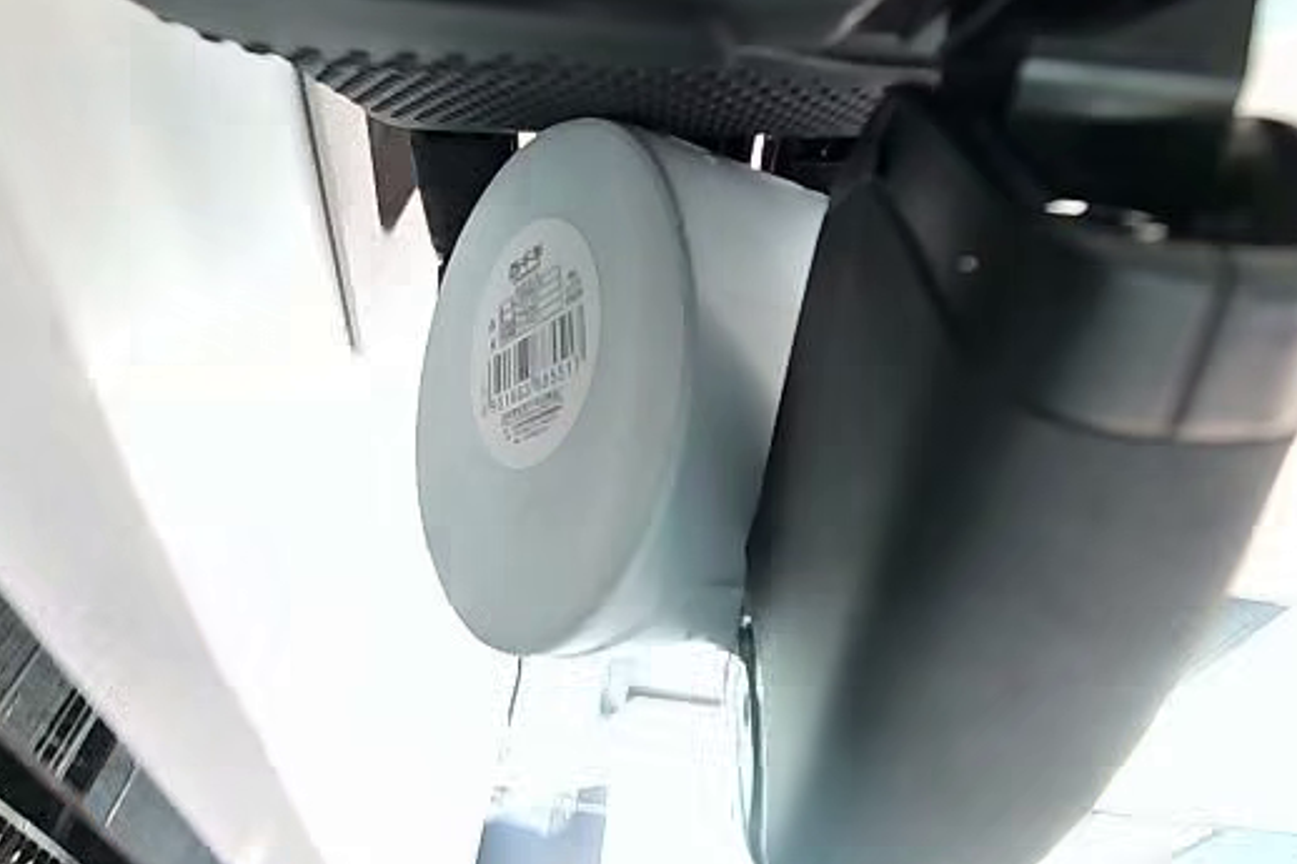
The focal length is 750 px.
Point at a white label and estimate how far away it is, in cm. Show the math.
Position in the image: (537, 336)
Endpoints: (527, 465), (544, 218)
Size in pixels = √((544 - 527)² + (465 - 218)²) = 248 px
Real size ≈ 3.1 cm
Distance from the camera = focal length × real size / size in pixels = 750 × 3.1 / 248 = 9.4 cm
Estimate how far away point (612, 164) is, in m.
0.087
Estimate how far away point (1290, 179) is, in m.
0.048
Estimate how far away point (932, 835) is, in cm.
6.3
